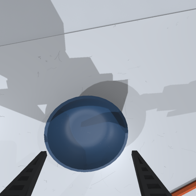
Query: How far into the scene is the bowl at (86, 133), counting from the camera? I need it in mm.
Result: 168 millimetres
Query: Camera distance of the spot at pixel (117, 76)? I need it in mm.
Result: 160 millimetres
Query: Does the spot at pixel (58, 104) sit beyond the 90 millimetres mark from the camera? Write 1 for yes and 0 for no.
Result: 1
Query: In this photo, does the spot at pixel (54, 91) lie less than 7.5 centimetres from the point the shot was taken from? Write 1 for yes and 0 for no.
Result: 0
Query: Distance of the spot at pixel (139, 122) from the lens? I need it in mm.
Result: 175 millimetres
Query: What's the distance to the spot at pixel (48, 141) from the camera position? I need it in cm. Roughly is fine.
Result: 15 centimetres
